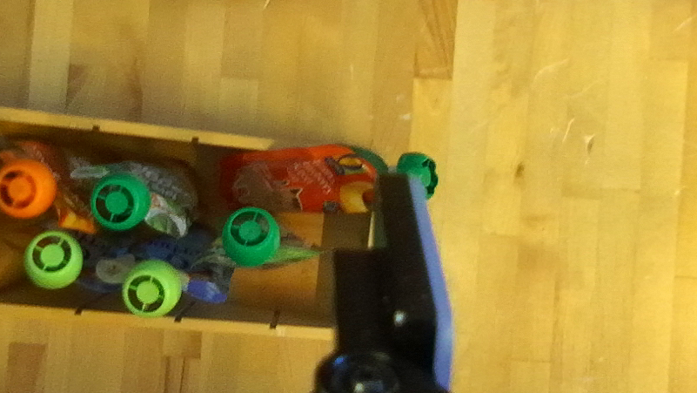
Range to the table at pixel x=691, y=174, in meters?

Approximately 0.674m.

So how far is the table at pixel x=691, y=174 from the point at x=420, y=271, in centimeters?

Approximately 60.4cm.

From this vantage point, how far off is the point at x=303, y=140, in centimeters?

Approximately 66.6cm.

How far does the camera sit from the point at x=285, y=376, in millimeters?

Approximately 672mm.

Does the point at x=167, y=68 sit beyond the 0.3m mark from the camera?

Yes.

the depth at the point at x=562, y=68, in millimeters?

Approximately 668mm.

